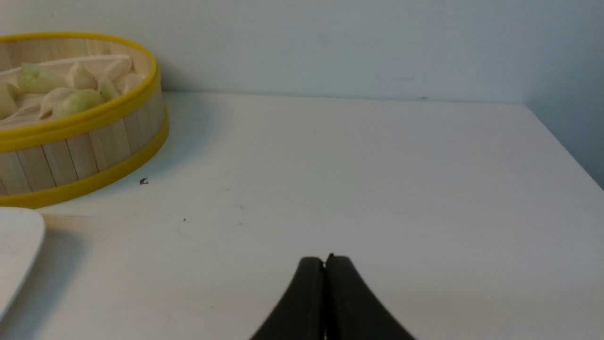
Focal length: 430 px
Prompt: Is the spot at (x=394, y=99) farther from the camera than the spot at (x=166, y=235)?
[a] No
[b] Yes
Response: [b]

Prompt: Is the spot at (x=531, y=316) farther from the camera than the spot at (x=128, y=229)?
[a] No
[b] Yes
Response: [a]

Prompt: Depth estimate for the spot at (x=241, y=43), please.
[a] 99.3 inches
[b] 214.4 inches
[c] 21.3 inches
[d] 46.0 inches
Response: [c]

